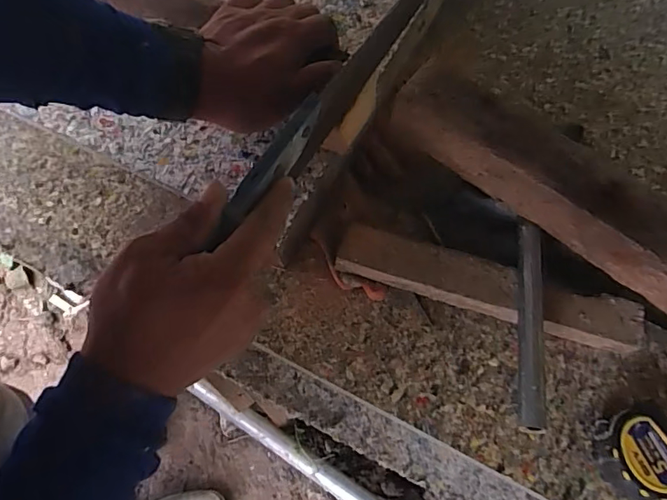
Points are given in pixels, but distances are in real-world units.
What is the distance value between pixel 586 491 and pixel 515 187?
261mm

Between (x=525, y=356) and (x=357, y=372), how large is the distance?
14.4 centimetres

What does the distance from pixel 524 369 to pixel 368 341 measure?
0.449ft

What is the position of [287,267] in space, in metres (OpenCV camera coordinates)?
(-0.045, 0.017, 0.482)

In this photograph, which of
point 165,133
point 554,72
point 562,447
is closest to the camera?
point 562,447

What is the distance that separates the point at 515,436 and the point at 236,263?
11.81 inches

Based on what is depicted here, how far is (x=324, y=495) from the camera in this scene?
1059 millimetres

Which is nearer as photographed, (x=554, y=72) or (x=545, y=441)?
(x=545, y=441)

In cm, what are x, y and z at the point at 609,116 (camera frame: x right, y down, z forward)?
(32.1, -15.5, 56.5)

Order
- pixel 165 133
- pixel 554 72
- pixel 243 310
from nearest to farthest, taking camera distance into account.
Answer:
pixel 243 310, pixel 165 133, pixel 554 72

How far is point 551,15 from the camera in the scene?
2.080 ft

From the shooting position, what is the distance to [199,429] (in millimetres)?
1173

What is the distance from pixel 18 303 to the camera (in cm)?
133.4

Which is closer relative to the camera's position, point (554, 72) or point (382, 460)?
point (382, 460)

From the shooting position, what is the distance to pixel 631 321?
0.437 metres

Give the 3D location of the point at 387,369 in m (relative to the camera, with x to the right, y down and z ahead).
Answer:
(0.049, 0.109, 0.443)

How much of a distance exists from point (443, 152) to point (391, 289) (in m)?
0.139

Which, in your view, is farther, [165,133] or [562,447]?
[165,133]

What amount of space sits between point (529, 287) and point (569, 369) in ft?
0.293

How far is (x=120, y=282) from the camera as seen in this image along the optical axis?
0.264 meters

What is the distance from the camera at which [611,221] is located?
1.332 feet

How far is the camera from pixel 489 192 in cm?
46.2

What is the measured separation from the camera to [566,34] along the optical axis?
62.1 cm
